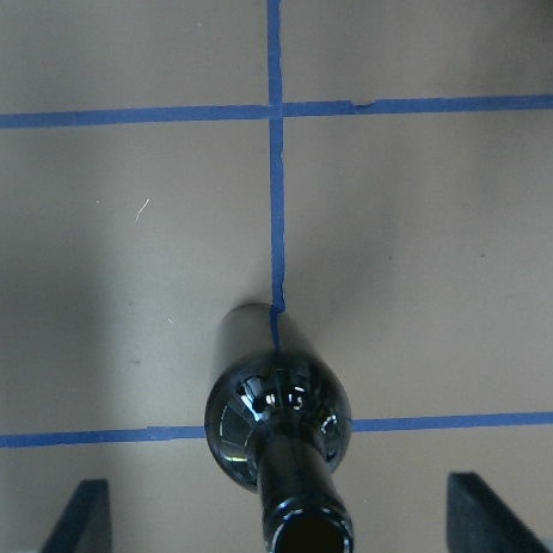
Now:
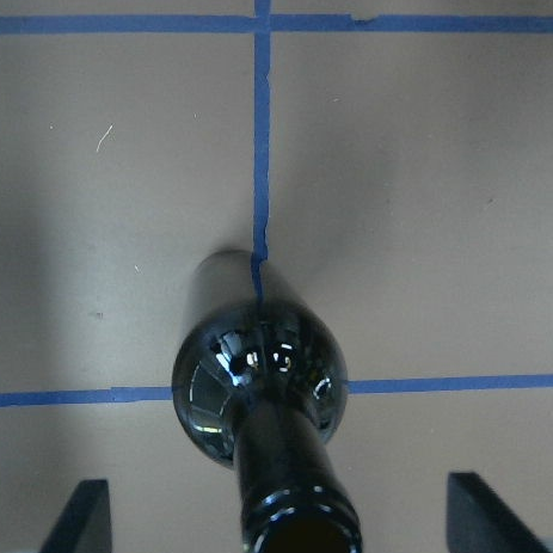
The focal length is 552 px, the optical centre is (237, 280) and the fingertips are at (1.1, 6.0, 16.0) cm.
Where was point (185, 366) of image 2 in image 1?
[215, 406]
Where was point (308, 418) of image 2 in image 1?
[316, 448]
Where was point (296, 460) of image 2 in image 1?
[305, 478]
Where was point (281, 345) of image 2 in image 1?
[294, 388]
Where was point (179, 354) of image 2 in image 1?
[210, 396]
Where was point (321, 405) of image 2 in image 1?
[328, 438]
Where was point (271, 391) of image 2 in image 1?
[286, 425]
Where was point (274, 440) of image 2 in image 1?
[287, 463]
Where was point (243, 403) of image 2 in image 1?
[263, 435]
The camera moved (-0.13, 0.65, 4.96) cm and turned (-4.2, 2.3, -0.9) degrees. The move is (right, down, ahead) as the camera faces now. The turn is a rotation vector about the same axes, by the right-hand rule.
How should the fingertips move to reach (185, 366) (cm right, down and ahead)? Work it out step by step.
Same point in image 1: (215, 406)
Lens distortion: small
With the camera's turn undone = (215, 406) rotated by (4.2, -2.3, 0.9) degrees = (192, 364)
Shift in x = 192 − 185 = 7 px, too small to triangulate
Estimated depth ≈ 21.8 cm
Right of the camera = (x − centre x) × depth / focal length = (185 − 237) × 21.8 / 552 = -2.1 cm
Down from the camera = (y − centre y) × depth / focal length = (366 − 280) × 21.8 / 552 = 3.4 cm
Offset = (right, down, depth) − fingertips = (-2.1, 3.4, 21.8) − (1.1, 6.0, 16.0) = (-3.2, -2.6, 5.8) cm
Would the fingertips close on that exact spot? no
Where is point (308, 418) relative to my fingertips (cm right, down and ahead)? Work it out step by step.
Same point in image 1: (316, 448)
Lens distortion: small
With the camera's turn undone = (316, 448) rotated by (4.2, -2.3, 0.9) degrees = (290, 405)
Shift in x = 290 − 308 = -18 px
Pixels from centre = 290 − 237 = 53 px
Depth = (focal length × move right − pixels from centre × move ahead) / shift = (552 × (-0.13) − 53 × 4.96) / (-18) = (-71.76 − 262.88) / (-18) = -334.64 / (-18) = 18.6 cm
Right of the camera = (x − centre x) × depth / focal length = (308 − 237) × 18.6 / 552 = 2.4 cm
Down from the camera = (y − centre y) × depth / focal length = (418 − 280) × 18.6 / 552 = 4.7 cm
Offset = (right, down, depth) − fingertips = (2.4, 4.7, 18.6) − (1.1, 6.0, 16.0) = (1.3, -1.3, 2.6) cm
Would the fingertips close on that exact spot? no
